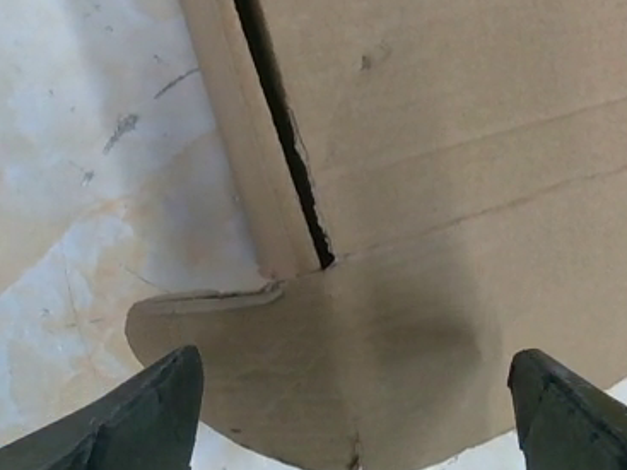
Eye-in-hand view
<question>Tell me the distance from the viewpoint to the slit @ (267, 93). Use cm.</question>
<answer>about 14.4 cm</answer>
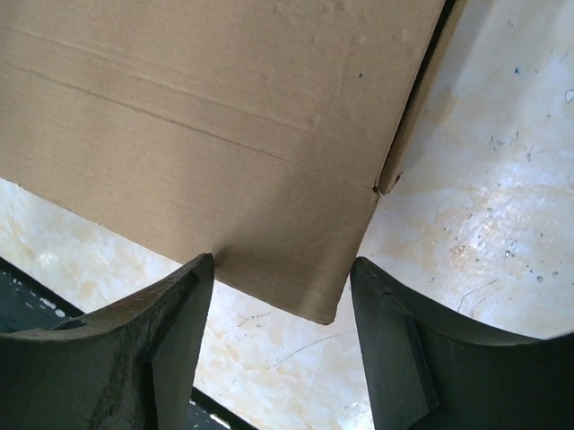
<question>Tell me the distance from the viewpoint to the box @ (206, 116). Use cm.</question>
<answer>about 14.2 cm</answer>
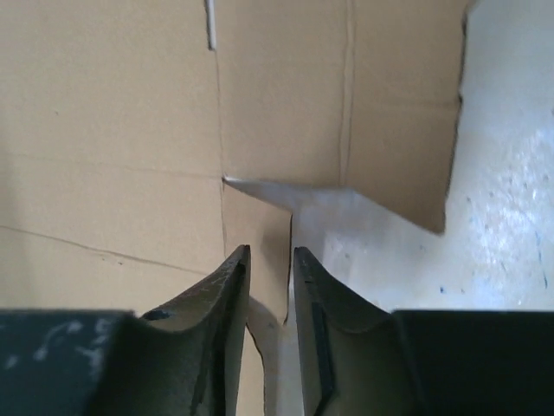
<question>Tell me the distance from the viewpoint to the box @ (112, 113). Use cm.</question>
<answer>about 19.2 cm</answer>
